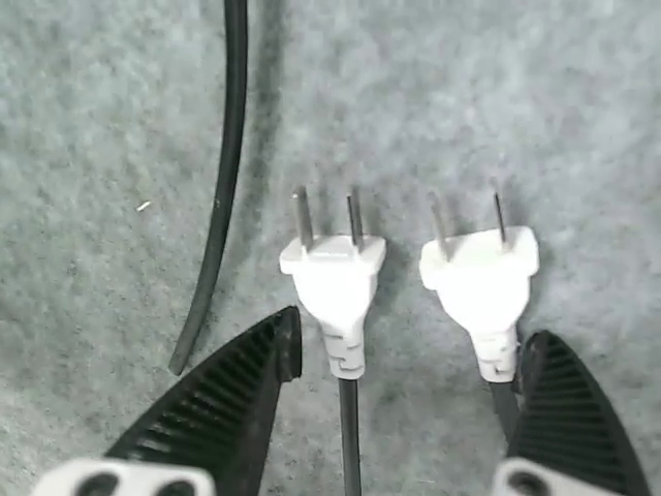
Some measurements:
Q: Give me the depth of the point at (475, 317).
a) 0.102 m
b) 0.073 m
A: a)
Q: Find the depth of the point at (18, 320).
a) 0.340 m
b) 0.163 m
c) 0.235 m
d) 0.113 m
A: b)
Q: how far away is the point at (475, 317) from the point at (617, 475)
a) 0.062 m
b) 0.038 m
A: b)
